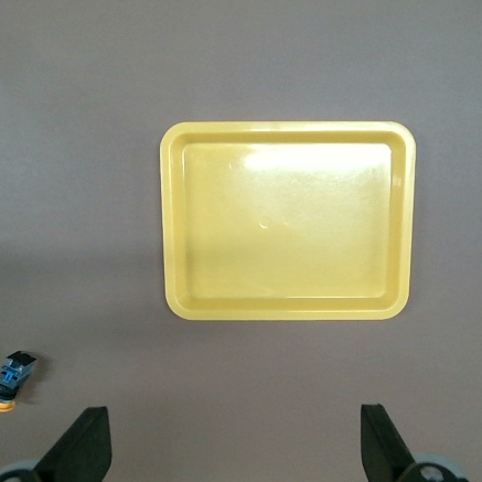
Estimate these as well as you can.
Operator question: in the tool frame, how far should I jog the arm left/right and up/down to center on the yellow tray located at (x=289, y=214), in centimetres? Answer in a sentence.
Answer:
It's 5.0 centimetres right and 6.9 centimetres up in the gripper's frame.
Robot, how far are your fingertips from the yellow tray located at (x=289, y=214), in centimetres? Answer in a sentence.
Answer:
The yellow tray located at (x=289, y=214) sits 44.8 centimetres from the gripper's fingertips.
